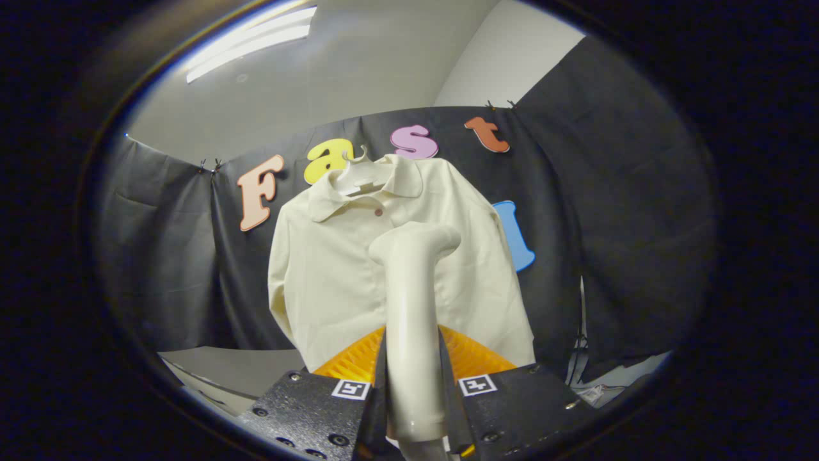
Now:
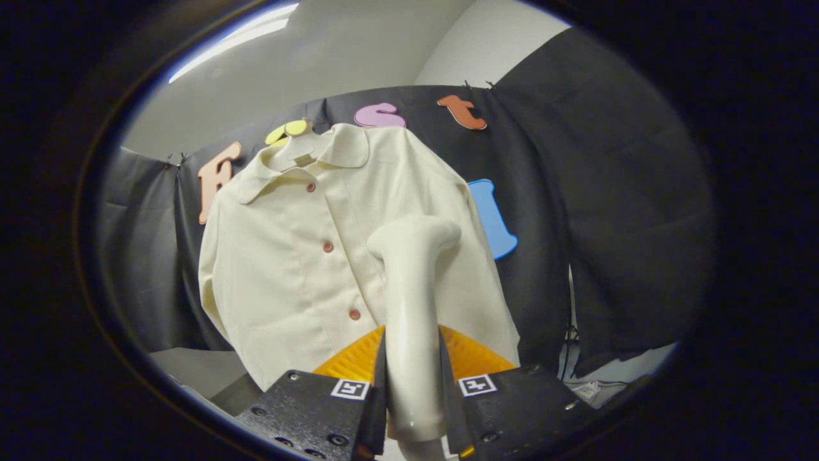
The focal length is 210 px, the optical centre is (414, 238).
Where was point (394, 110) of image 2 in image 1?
[426, 133]
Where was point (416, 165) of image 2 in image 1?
[459, 196]
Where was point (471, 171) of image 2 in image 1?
[496, 193]
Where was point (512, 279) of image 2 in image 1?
[530, 292]
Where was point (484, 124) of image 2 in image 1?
[507, 147]
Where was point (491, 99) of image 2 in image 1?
[513, 120]
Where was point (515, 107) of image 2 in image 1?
[534, 128]
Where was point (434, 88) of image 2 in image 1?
[460, 109]
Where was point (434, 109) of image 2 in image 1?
[462, 132]
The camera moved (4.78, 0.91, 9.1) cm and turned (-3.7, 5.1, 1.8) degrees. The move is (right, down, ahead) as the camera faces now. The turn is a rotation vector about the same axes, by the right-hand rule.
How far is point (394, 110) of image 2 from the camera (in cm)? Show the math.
In image 1: (426, 133)
Lens distortion: too large to triangulate
Estimated depth ≈ 73.9 cm
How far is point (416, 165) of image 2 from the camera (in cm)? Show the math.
In image 1: (459, 196)
Lens distortion: too large to triangulate
Estimated depth ≈ 31.3 cm
